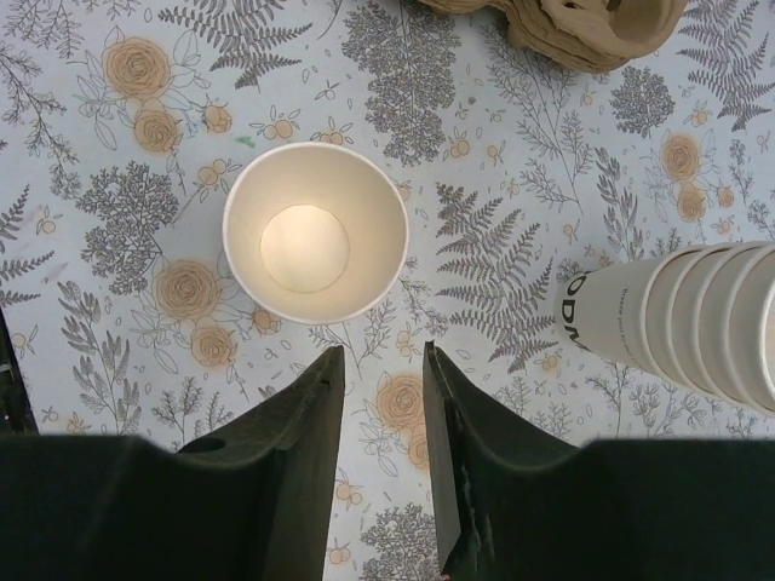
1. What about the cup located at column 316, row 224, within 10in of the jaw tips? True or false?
true
